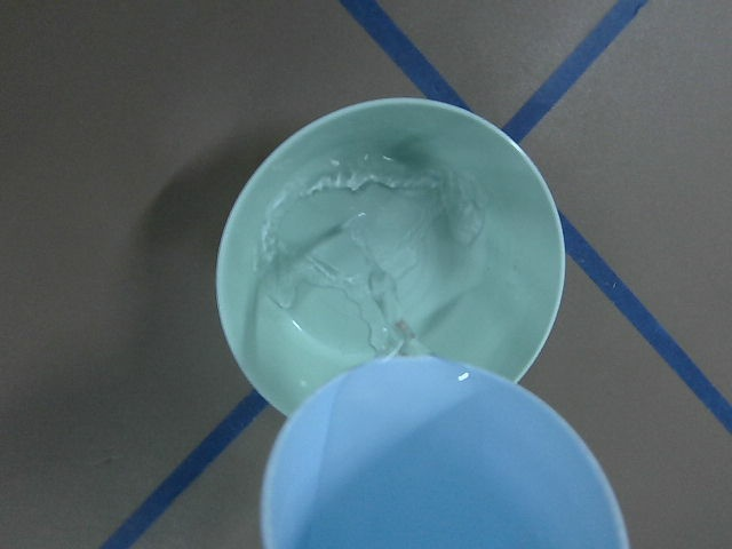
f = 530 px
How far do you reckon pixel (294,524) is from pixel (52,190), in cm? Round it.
15

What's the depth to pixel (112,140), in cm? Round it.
19

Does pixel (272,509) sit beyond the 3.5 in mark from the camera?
yep

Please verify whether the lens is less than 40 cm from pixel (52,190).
yep

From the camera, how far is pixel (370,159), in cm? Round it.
20

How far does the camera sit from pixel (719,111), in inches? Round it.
9

